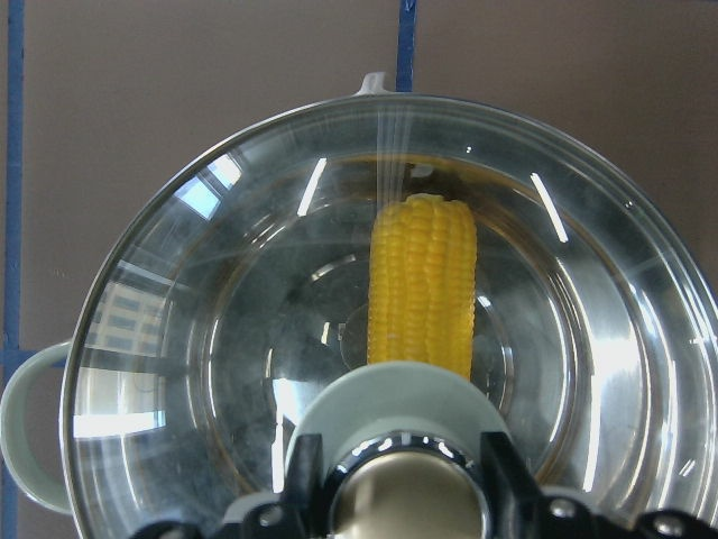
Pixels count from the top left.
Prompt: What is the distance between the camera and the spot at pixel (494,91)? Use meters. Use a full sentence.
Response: The z-distance from the camera to the spot at pixel (494,91) is 0.313 meters.

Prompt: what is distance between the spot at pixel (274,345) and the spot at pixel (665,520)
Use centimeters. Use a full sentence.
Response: The direct distance between the spot at pixel (274,345) and the spot at pixel (665,520) works out to 20.7 centimeters.

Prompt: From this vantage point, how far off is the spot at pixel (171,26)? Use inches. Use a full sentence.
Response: In this image, the depth of the spot at pixel (171,26) is roughly 12.4 inches.

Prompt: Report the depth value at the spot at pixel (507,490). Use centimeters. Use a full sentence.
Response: The depth of the spot at pixel (507,490) is 12.5 centimeters.

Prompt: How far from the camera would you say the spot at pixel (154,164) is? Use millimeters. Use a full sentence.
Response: In camera coordinates, the spot at pixel (154,164) has a depth of 319 millimeters.

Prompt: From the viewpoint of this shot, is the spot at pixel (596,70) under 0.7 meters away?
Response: yes

